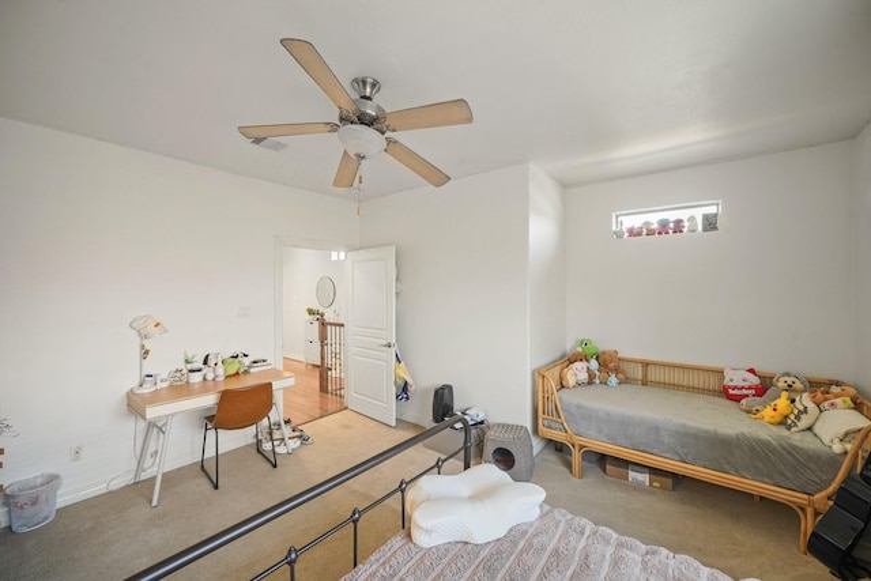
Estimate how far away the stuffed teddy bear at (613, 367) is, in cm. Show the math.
Edge pixels: (611, 349), (611, 385)
Actual size: about 35.6 cm
Size in the image = 385 - 349 = 36 px
Focal length: about 340 px
Depth = focal length * actual size / size in the image = 340 * 35.6 / 36 = 336.2 cm
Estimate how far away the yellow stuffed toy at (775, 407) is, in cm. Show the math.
Edge pixels: (753, 418), (788, 392)
Actual size: about 30.2 cm
Size in the image = sqrt((788 - 753)^2 + (418 - 392)^2) = 44 px
Depth = focal length * actual size / size in the image = 340 * 30.2 / 44 = 233.4 cm
